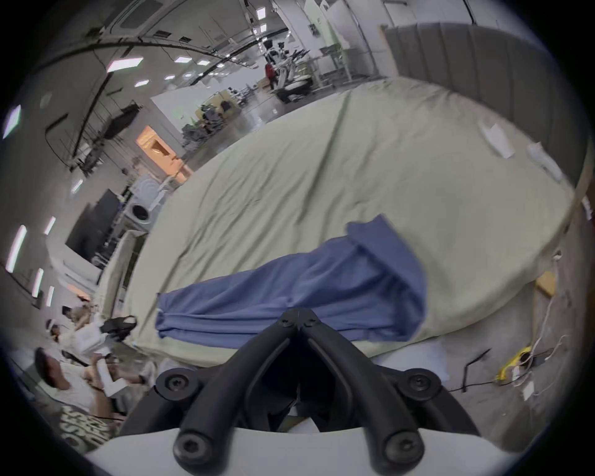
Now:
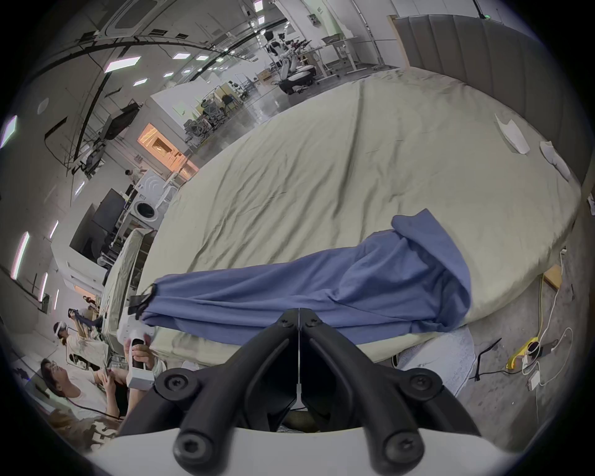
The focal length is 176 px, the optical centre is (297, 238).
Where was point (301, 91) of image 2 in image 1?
[296, 101]
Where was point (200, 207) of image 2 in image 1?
[187, 212]
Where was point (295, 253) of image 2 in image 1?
[260, 259]
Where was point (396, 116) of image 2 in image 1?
[374, 124]
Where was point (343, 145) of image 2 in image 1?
[318, 154]
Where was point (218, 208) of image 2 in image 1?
[202, 213]
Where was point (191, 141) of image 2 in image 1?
[189, 146]
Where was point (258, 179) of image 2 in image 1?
[238, 187]
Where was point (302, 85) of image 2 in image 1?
[298, 94]
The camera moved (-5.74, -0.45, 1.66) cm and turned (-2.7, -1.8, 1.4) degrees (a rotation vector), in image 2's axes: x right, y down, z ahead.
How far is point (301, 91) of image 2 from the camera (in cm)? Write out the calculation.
In image 1: (296, 101)
Lens distortion: too large to triangulate
Depth by eye ≈ 274.0 cm
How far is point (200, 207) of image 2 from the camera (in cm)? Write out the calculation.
In image 1: (187, 212)
Lens distortion: too large to triangulate
Depth by eye ≈ 67.9 cm
